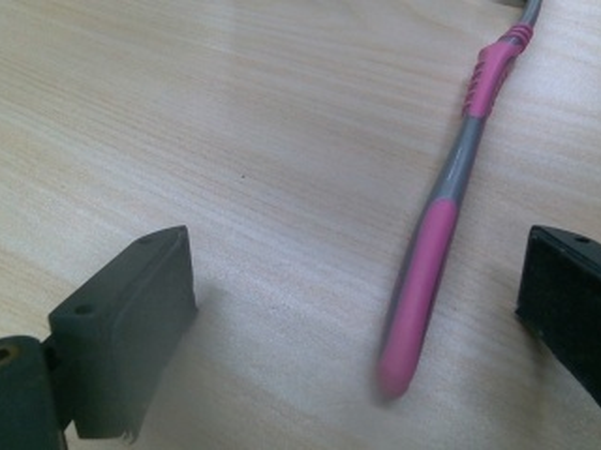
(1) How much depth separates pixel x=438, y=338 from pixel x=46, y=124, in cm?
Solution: 3.9 cm
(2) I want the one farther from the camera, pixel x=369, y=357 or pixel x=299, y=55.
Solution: Pixel x=299, y=55
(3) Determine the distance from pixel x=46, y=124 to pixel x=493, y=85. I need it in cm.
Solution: 14.8 cm
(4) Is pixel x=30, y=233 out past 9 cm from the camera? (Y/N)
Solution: Y
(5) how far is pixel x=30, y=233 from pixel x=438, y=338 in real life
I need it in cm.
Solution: 11.6 cm
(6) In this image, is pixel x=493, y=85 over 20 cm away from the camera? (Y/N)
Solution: N
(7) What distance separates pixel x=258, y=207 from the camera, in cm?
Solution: 11.9 cm
